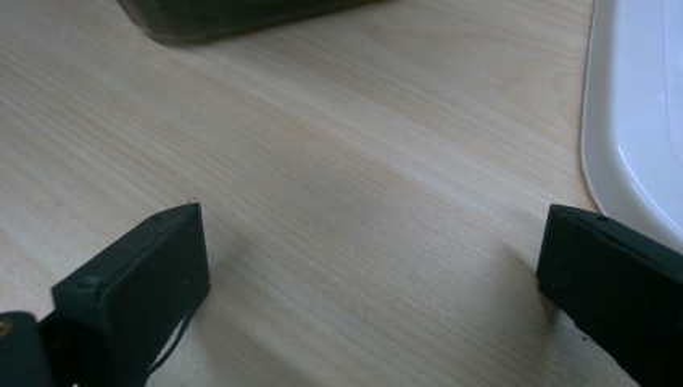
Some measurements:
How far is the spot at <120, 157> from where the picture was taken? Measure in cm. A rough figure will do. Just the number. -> 12
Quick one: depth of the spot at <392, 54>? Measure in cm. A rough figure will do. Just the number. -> 14
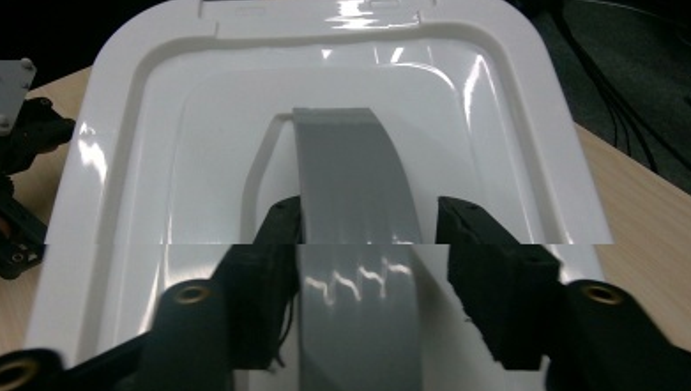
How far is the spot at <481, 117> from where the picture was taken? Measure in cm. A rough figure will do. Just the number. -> 17
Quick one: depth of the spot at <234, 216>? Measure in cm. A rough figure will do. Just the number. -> 16
